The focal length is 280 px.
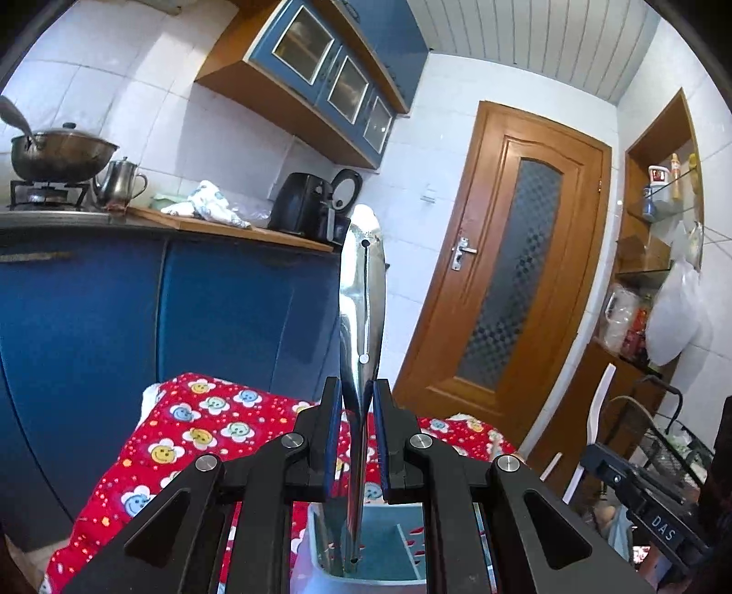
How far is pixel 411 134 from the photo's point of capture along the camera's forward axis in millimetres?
1428

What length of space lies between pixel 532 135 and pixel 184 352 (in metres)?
1.868

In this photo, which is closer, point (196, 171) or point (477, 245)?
point (196, 171)

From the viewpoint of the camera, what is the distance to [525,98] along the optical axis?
1.120 m

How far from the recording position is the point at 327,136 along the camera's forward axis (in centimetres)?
114.0

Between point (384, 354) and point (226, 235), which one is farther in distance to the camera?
point (384, 354)

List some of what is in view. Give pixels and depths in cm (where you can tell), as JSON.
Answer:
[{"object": "light-blue utensil holder", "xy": [403, 567]}, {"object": "wire rack", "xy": [663, 438]}, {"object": "shiny metal utensil", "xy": [361, 292], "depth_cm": 12.7}]

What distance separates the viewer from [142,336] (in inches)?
17.86

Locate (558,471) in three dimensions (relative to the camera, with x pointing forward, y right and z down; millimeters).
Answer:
(906, 917, 730)

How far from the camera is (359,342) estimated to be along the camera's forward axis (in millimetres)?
123

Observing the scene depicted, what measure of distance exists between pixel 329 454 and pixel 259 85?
3.568 feet

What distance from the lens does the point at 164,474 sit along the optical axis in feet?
0.626

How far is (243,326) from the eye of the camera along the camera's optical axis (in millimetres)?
742

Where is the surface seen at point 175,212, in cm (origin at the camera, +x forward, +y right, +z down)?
(51.7, -42.1, -23.0)

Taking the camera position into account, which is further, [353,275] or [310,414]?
[353,275]

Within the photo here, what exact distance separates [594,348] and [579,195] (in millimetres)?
817

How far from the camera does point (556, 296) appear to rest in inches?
48.20

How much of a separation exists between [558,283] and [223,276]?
149.4cm
